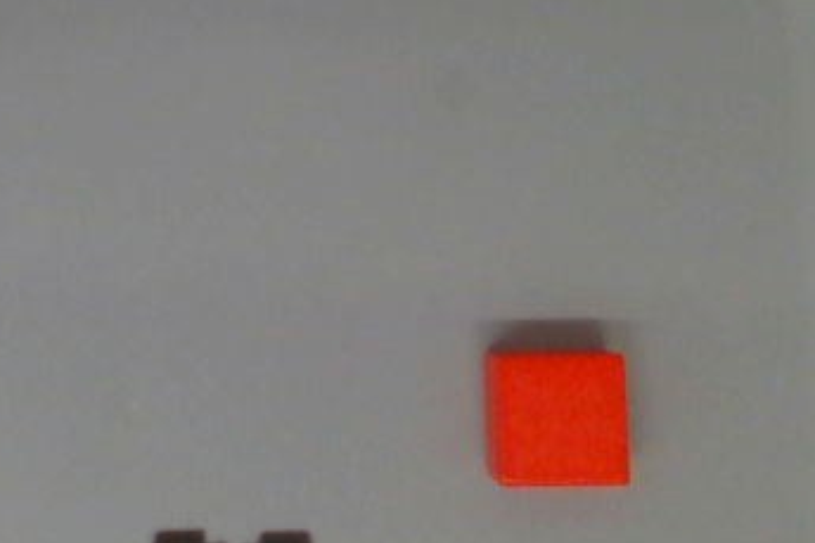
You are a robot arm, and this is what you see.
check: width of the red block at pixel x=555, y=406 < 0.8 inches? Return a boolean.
False
